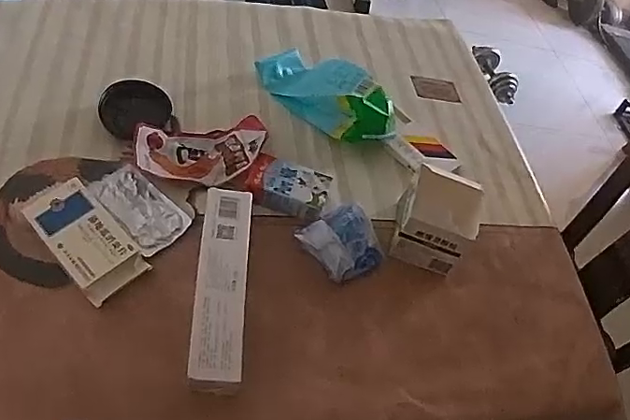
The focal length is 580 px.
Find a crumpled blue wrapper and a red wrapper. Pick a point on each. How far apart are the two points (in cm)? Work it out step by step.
Crumpled blue wrapper: pixel (342, 240), depth: about 60.7 cm
Red wrapper: pixel (198, 152), depth: about 64.0 cm
Difference in the image plane: about 19.4 cm
Depth difference = 64.0 - 60.7 = 3.3 cm
Straight-line distance = sqrt(difference in the image plane^2 + depth difference^2) = sqrt(19.4^2 + 3.3^2) = 19.7 cm
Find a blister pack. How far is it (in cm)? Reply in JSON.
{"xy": [142, 208], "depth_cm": 58.7}
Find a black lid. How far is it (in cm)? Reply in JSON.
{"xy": [135, 106], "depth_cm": 64.1}
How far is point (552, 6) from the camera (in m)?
2.843
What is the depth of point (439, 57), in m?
0.903
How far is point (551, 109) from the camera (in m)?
2.224
